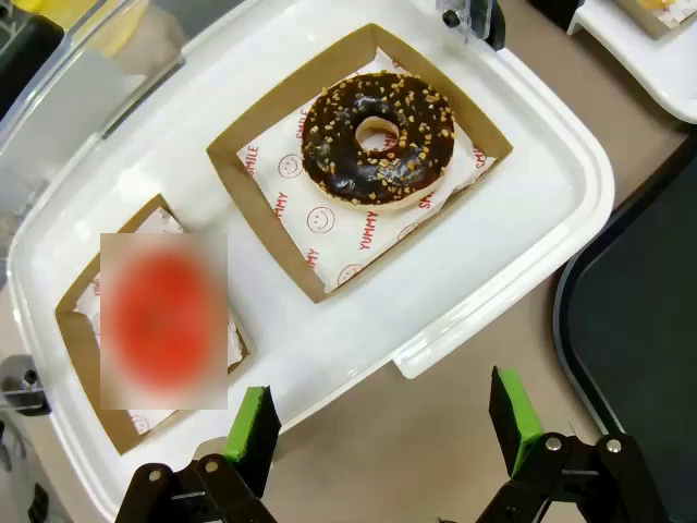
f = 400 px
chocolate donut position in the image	(378, 137)
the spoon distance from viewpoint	not in view
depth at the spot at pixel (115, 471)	10.1 inches
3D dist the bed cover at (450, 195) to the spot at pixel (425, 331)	can't see any bed cover
